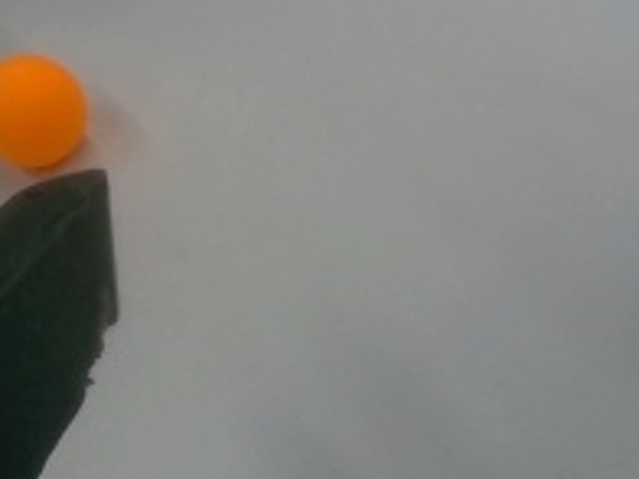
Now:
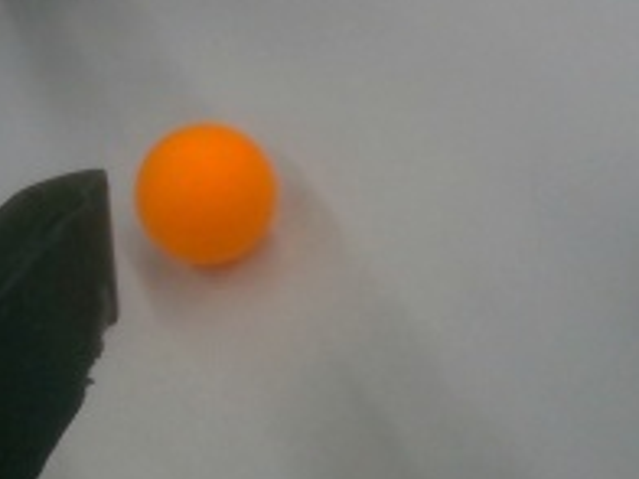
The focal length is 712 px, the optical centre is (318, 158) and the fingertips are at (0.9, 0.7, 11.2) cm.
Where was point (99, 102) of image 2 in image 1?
out of view
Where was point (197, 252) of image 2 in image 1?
[22, 156]
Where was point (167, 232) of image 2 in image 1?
out of view
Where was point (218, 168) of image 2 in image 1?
[36, 89]
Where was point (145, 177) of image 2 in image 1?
out of view
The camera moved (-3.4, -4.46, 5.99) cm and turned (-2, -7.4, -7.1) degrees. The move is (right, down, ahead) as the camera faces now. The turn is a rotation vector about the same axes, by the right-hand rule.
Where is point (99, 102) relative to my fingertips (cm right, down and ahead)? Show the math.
In image 1: out of view, so can't triangulate
Estimated depth ≈ 26.4 cm
Right of the camera = (x - centre x) · depth / focal length = (99 - 318) · 26.4 / 712 = -8.1 cm
Down from the camera = (y - centre y) · depth / focal length = (102 - 158) · 26.4 / 712 = -2.1 cm
Offset = (right, down, depth) - fingertips = (-8.1, -2.1, 26.4) - (0.9, 0.7, 11.2) = (-9.0, -2.8, 15.2) cm
Would the fingertips close on that exact spot? no
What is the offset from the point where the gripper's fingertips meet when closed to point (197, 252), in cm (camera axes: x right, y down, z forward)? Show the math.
In image 1: (22, 156)
Lens distortion: small
Without the rotation = (22, 156) rotated by (2, 7.4, 7.1) degrees = (128, 102)
Disparity in y = 102 - 252 = -150 px
Pixels from centre = 102 - 158 = -56 px
Depth = (focal length · move down - pixels from centre · move ahead) / disparity = (712 · (-4.46) - (-56) · 5.99) / (-150) = (-3175.52 - (-335.44)) / (-150) = -2840.08 / (-150) = 18.9 cm
Right of the camera = (x - centre x) · depth / focal length = (197 - 318) · 18.9 / 712 = -3.2 cm
Down from the camera = (y - centre y) · depth / focal length = (252 - 158) · 18.9 / 712 = 2.5 cm
Offset = (right, down, depth) - fingertips = (-3.2, 2.5, 18.9) - (0.9, 0.7, 11.2) = (-4.1, 1.8, 7.7) cm
Would the fingertips close on that exact spot? no
